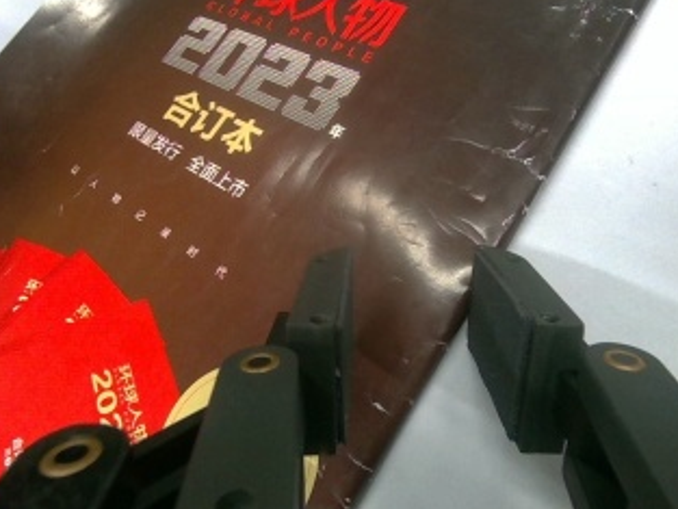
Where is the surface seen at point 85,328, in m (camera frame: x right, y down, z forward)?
(-0.074, 0.021, 0.142)

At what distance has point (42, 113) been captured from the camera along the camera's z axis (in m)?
0.188

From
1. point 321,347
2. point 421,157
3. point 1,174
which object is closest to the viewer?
point 321,347

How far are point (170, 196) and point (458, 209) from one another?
0.089 m

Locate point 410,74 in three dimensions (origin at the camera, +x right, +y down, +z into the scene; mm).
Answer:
(21, -52, 135)

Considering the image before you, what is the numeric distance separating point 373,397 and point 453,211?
0.160 ft

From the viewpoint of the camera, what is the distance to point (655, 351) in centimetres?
9.1

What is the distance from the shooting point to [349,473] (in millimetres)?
102

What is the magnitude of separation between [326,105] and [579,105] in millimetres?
70

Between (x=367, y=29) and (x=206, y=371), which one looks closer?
(x=206, y=371)

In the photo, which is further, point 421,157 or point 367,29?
point 367,29

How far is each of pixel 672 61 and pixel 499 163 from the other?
50mm

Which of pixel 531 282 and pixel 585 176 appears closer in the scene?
pixel 531 282

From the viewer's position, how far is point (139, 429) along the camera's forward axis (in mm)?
118

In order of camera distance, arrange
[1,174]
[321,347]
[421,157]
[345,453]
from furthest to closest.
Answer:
[1,174], [421,157], [345,453], [321,347]

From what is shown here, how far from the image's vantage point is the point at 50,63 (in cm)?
19.9

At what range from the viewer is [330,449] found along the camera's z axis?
0.245 feet

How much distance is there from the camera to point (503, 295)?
73mm

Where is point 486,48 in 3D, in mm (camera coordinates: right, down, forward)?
(41, -58, 129)

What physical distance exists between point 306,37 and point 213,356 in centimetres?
10.4

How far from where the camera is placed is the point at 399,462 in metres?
0.099

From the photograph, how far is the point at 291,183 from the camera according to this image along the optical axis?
0.444ft

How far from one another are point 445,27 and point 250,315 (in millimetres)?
100
